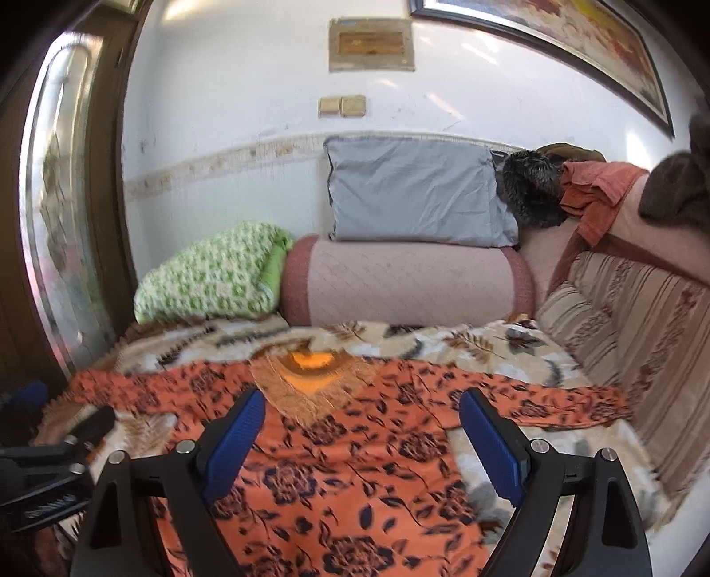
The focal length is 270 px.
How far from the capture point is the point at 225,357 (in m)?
0.57

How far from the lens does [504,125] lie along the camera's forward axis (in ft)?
2.44

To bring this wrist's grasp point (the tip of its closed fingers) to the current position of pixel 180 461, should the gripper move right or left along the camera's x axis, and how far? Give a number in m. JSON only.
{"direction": "left", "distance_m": 0.055}

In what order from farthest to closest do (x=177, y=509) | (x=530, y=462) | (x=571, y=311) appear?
1. (x=571, y=311)
2. (x=530, y=462)
3. (x=177, y=509)

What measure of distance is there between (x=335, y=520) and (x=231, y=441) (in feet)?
0.87

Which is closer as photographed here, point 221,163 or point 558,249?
point 558,249

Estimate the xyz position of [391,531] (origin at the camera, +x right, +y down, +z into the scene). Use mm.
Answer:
(38, 254, 233)

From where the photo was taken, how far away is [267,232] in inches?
32.27

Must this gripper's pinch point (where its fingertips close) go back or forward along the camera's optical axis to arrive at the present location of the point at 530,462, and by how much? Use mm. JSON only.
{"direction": "back", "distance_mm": 67}

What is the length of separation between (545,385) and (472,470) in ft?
0.90

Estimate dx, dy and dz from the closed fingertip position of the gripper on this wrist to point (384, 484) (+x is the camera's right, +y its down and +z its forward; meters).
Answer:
(0.031, 0.185, 0.162)

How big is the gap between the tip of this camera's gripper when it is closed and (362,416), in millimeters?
331

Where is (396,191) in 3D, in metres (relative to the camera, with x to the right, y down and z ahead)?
(0.113, -0.349, 0.757)

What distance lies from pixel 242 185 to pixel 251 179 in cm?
4.2

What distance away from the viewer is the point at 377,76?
709 millimetres

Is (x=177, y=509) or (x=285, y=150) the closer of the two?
(x=177, y=509)

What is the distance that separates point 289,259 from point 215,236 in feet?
0.99

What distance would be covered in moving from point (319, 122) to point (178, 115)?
0.65 metres

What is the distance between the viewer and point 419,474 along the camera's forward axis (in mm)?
304

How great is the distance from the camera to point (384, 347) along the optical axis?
618mm

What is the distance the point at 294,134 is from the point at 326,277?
1.816 ft

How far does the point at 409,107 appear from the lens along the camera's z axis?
75.1cm

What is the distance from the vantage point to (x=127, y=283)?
896mm

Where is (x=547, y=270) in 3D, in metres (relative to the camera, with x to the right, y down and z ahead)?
(0.583, -0.118, 0.688)

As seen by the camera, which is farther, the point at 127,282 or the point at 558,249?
the point at 127,282

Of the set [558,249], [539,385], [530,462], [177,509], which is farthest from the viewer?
[558,249]

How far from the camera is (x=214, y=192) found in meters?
0.88
